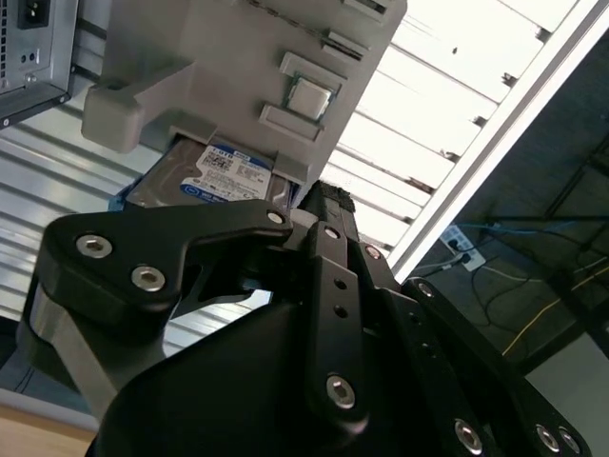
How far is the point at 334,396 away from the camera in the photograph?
6.4 cm

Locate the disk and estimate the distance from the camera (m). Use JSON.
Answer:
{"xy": [224, 175], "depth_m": 0.297}

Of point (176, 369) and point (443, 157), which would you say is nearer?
point (176, 369)

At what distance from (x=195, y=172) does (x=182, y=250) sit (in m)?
0.208

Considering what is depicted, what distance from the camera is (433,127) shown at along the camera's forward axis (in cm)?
35.1

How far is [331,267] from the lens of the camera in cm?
10.2

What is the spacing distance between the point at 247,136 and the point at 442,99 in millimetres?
181

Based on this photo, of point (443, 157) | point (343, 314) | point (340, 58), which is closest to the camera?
point (343, 314)

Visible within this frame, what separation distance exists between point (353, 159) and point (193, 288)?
11.61 inches

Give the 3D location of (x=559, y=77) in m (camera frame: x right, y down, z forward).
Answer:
(0.222, -0.128, 0.322)

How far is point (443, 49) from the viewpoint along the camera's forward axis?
316 mm

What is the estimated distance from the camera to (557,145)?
1192 mm

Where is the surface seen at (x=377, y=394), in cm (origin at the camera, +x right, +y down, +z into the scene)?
(1.5, 3.5, 7.8)

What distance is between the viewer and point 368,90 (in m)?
0.335

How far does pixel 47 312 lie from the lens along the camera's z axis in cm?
7.6

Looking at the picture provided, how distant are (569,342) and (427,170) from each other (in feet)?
5.426

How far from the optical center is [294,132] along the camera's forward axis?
1.121 feet

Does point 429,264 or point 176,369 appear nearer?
point 176,369
